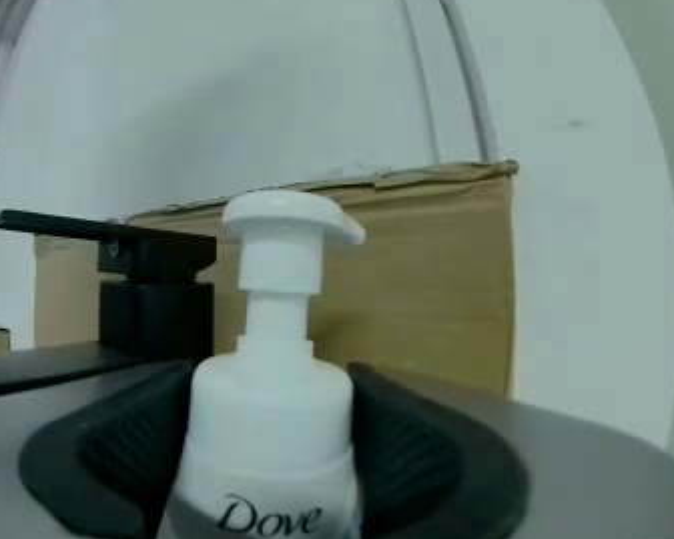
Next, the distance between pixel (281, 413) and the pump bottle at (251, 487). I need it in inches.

Close to 0.9 in.

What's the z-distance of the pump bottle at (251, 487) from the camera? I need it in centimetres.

The depth is 6.9 cm.

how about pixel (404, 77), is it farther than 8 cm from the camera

Yes

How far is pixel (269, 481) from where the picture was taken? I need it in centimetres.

That's 7.0 cm.

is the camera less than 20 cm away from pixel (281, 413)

Yes

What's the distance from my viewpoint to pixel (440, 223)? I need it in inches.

Looks like 5.5 in.

